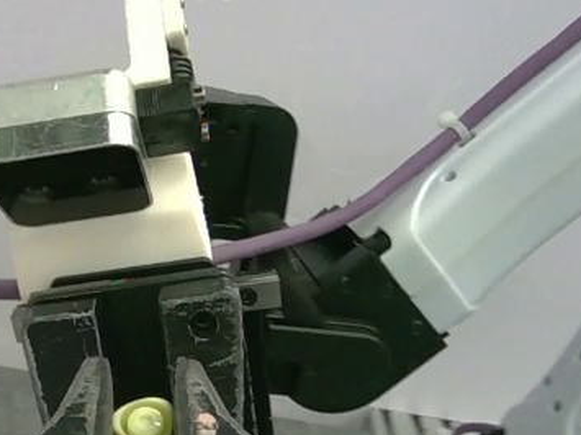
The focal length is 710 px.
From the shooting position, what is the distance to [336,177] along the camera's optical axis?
65.5 centimetres

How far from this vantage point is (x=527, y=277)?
2.243ft

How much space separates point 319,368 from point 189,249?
10.6 centimetres

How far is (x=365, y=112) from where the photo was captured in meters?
0.640

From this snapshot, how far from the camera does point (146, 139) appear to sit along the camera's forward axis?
0.186 metres

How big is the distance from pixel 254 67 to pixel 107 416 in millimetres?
546

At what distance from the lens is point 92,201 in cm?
18.5

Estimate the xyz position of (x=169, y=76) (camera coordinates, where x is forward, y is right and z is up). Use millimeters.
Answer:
(175, -30, 35)

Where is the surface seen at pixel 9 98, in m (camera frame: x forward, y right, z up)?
(0.168, -0.069, 0.030)

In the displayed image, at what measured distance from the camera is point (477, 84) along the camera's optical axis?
2.081 ft

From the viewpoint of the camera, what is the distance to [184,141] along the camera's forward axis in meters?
0.191

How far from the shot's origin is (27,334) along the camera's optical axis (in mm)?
178

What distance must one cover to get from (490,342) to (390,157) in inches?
8.05

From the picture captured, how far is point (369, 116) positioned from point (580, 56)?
0.343 m

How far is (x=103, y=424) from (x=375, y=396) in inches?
7.79

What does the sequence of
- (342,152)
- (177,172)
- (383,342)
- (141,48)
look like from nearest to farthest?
1. (141,48)
2. (177,172)
3. (383,342)
4. (342,152)

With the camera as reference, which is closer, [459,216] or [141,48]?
[141,48]

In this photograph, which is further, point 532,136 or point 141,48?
point 532,136

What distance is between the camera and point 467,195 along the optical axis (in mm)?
293

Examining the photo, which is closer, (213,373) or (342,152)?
(213,373)

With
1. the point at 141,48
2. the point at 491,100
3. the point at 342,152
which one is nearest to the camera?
the point at 141,48

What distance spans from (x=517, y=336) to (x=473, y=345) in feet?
0.129

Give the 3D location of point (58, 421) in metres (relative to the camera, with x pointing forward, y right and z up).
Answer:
(0.101, -0.035, -0.031)
